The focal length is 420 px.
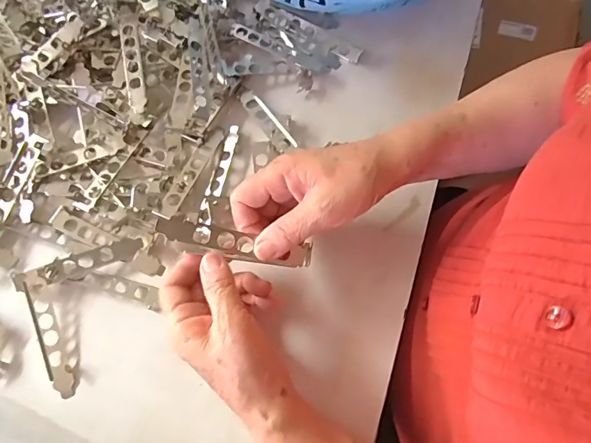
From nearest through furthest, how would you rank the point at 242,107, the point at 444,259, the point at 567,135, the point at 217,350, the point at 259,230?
1. the point at 567,135
2. the point at 217,350
3. the point at 259,230
4. the point at 444,259
5. the point at 242,107

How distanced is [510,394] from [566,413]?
25 mm

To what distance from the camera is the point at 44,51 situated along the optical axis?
0.445 meters

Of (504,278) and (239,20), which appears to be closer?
(504,278)

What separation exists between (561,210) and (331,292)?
0.213 metres

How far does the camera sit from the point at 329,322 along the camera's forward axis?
394 millimetres

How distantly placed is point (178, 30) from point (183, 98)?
82 mm

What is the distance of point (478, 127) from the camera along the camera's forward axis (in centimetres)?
34.7

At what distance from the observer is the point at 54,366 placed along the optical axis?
37.2cm

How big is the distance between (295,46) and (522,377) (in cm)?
40.0

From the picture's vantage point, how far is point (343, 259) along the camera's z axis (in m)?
0.408

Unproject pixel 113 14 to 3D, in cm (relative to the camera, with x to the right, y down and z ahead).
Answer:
(-19.8, -22.5, 45.5)

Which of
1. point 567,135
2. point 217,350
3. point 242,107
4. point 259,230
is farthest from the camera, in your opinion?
point 242,107

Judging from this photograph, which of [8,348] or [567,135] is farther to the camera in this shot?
[8,348]

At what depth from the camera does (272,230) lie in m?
0.325

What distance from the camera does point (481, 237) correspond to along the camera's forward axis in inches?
13.95

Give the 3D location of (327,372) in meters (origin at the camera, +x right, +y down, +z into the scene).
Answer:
(0.028, 0.135, 0.376)

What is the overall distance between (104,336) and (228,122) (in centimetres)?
24.8

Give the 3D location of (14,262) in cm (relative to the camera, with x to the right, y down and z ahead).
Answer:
(-27.4, 4.0, 40.5)

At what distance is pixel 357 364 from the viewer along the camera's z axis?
0.382 m

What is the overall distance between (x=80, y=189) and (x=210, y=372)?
0.762 feet

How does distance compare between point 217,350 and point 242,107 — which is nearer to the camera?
point 217,350

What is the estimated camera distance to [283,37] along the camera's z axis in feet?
1.598
